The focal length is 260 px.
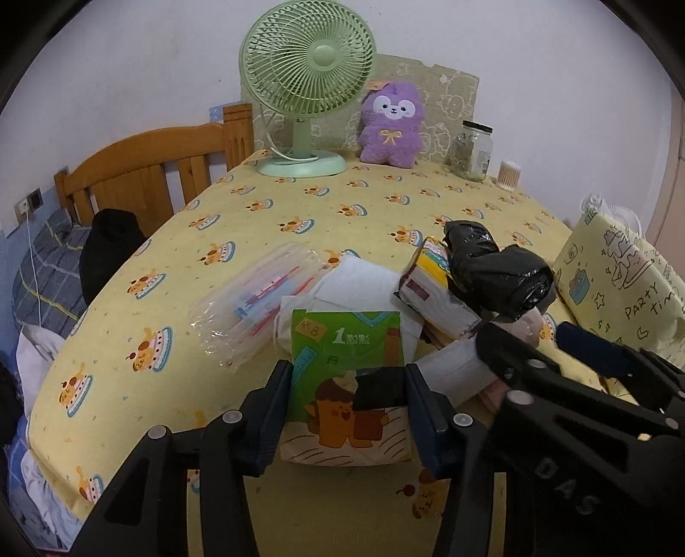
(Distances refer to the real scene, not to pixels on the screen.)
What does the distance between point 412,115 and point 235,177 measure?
38.6 centimetres

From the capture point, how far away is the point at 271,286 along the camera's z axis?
0.541 feet

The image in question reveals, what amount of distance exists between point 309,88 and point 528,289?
14.56 inches

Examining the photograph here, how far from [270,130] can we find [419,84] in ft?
1.285

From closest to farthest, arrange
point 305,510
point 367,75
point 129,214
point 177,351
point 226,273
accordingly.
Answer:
point 305,510
point 177,351
point 226,273
point 367,75
point 129,214

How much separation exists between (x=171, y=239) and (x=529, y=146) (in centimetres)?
85.8

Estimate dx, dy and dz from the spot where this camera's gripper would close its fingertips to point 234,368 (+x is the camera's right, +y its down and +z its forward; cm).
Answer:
(-6.3, 0.5, 0.7)

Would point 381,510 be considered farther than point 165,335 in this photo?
No

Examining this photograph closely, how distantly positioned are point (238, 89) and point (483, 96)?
622mm

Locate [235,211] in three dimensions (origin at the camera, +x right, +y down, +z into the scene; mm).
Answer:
(-137, -110, 295)

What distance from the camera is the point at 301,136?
41.5 centimetres

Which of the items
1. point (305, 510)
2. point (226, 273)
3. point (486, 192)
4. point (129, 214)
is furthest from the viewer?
point (129, 214)

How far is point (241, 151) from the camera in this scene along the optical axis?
21.68 inches

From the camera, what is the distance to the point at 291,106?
30.6 centimetres

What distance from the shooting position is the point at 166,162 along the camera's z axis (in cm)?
55.1

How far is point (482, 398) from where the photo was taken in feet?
0.415

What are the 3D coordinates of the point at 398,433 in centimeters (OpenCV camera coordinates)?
(2.0, 5.1, 9.0)

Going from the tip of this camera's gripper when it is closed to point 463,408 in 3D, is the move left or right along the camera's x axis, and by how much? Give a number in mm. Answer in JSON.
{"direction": "right", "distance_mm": 65}

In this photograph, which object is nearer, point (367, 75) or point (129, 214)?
point (367, 75)

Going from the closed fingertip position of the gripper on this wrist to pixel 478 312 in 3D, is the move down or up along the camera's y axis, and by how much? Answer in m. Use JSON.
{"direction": "up", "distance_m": 0.027}

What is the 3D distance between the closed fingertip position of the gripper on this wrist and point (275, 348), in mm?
45

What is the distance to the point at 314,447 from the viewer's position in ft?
0.286

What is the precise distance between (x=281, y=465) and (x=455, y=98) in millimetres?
753

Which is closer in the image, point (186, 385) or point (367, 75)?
point (186, 385)

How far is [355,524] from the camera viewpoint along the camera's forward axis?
0.267 feet

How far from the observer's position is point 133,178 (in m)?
0.561

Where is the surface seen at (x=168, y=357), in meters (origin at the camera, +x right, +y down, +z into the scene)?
(-0.111, 0.036, 0.136)
